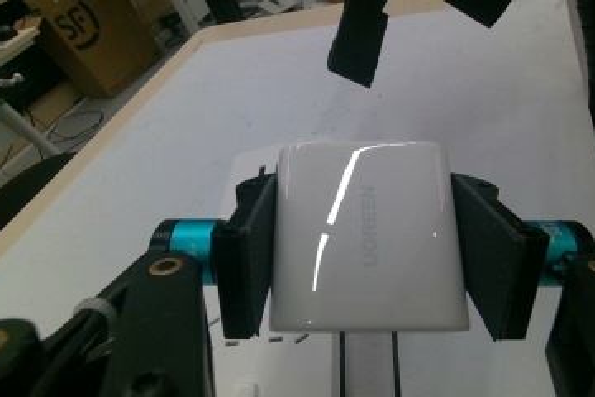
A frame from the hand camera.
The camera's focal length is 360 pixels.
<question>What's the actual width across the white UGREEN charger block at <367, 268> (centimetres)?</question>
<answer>roughly 4.0 centimetres</answer>
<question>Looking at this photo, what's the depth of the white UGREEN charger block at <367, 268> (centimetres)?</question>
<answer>Depth: 7.6 centimetres.</answer>
